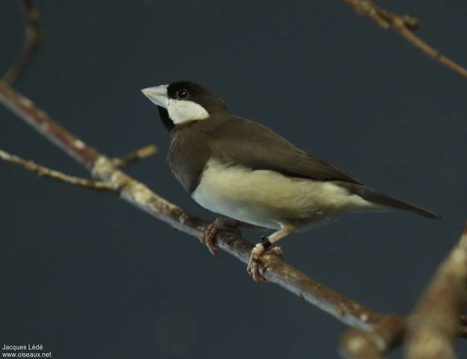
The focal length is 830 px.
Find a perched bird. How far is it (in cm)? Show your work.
Location: (253, 172)
Opposite edges: (141, 90), (438, 216)
Size in the image = √((438 - 141)² + (216 - 90)²) = 323 px
True size ≈ 12.8 cm
Distance from the camera = focal length × true size / size in the image = 830 × 12.8 / 323 = 32.9 cm
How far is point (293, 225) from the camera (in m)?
0.330
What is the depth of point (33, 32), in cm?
28.4
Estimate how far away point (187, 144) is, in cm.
33.8
